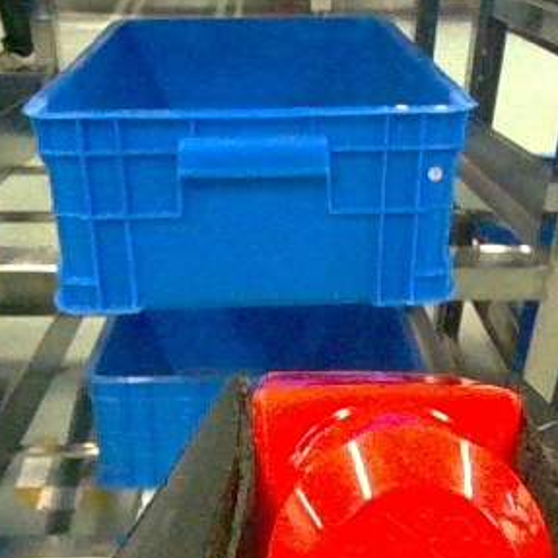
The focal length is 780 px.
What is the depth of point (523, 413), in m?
0.085
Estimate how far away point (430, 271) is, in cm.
61.8
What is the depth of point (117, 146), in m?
0.548
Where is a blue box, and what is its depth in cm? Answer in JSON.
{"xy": [222, 179], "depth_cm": 56.5}
